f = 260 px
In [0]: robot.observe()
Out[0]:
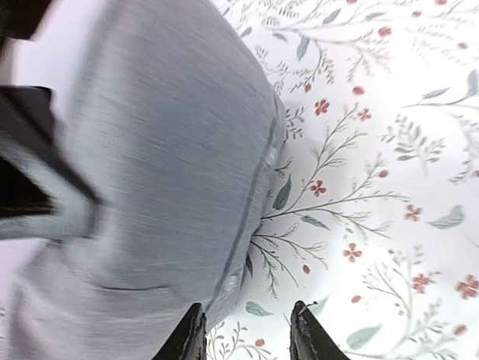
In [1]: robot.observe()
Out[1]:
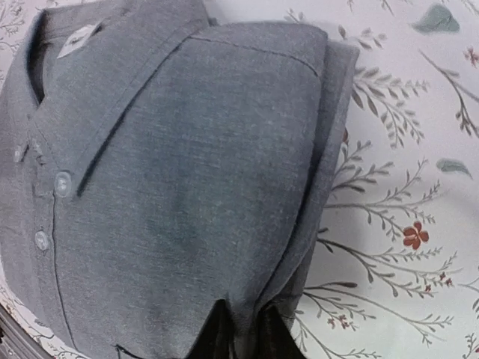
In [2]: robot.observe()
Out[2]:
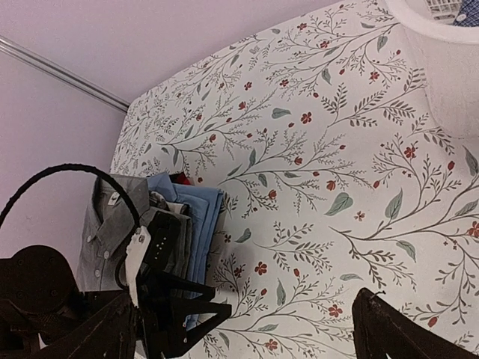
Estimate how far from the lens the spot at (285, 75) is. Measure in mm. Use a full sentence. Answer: The camera sees the spot at (285, 75) at a depth of 369 mm.
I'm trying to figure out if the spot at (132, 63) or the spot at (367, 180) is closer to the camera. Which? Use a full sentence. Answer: Checking the spot at (132, 63) against the spot at (367, 180), the one with less depth is the spot at (367, 180).
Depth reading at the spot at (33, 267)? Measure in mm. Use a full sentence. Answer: The distance between the lens and the spot at (33, 267) is 136 mm.
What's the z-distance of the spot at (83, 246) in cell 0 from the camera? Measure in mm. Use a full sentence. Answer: The depth of the spot at (83, 246) in cell 0 is 95 mm.
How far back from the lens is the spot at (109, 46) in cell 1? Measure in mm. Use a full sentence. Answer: The image puts the spot at (109, 46) in cell 1 at a depth of 93 mm.
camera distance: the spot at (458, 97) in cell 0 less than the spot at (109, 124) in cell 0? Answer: no
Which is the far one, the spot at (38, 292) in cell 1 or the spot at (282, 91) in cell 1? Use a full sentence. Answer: Of the spot at (38, 292) in cell 1 and the spot at (282, 91) in cell 1, the one sitting further away is the spot at (38, 292) in cell 1.
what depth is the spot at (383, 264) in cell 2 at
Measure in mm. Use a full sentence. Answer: The image puts the spot at (383, 264) in cell 2 at a depth of 213 mm.
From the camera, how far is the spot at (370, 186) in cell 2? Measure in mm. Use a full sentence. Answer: The image puts the spot at (370, 186) in cell 2 at a depth of 245 mm.
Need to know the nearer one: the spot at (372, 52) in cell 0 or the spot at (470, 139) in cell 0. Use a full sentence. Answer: Of the spot at (372, 52) in cell 0 and the spot at (470, 139) in cell 0, the camera is closer to the spot at (470, 139) in cell 0.
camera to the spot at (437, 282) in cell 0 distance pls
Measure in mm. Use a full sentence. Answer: Looking through the camera, the spot at (437, 282) in cell 0 is about 133 mm away.
